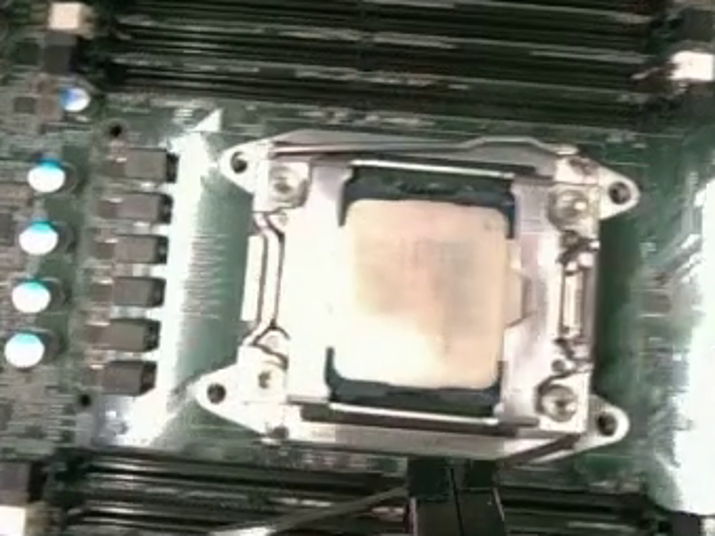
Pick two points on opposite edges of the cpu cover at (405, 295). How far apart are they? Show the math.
Physical size ≈ 7.5 cm
Endpoints: (398, 453), (412, 141)
Size in pixels = sqrt((412 - 398)^2 + (453 - 141)^2) = 312 px
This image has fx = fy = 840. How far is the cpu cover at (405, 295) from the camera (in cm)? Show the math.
Distance from the camera = focal length * physical size / size in pixels = 840 * 7.5 / 312 = 20.2 cm
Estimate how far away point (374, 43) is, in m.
0.209
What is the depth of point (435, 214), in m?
0.199
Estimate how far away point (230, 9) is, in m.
0.211
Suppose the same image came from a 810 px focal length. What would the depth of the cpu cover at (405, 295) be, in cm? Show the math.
Distance from the camera = focal length * physical size / size in pixels = 810 * 7.5 / 312 = 19.5 cm
